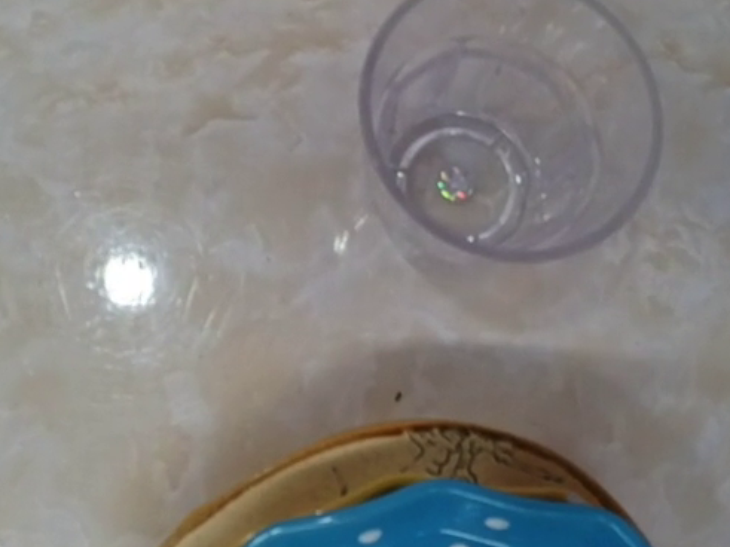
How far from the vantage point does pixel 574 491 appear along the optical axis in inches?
8.98

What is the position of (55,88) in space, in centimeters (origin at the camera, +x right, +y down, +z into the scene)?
(-12.0, -7.1, 27.7)

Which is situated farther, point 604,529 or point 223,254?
point 223,254

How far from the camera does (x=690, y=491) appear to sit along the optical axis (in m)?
0.273

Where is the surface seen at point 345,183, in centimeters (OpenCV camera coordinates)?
(-0.7, -3.3, 28.0)

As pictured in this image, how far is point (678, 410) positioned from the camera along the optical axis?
277 millimetres

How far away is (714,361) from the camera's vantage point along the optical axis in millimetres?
281

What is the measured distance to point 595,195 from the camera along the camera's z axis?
0.288m

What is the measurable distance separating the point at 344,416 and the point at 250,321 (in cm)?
4.8

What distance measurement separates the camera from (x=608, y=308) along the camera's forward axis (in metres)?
0.281

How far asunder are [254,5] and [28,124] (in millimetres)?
99

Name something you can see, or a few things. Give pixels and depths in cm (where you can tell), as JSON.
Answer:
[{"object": "clear glass", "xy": [512, 115]}, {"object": "cream floral plate", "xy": [360, 471], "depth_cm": 23.1}]

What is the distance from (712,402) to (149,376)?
0.213 m

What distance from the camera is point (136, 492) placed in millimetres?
259

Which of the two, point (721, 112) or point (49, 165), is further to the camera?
point (721, 112)

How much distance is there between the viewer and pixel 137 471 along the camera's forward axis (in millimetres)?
260

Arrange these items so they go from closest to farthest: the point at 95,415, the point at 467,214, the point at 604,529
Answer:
the point at 604,529
the point at 95,415
the point at 467,214

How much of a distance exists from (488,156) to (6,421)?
204mm
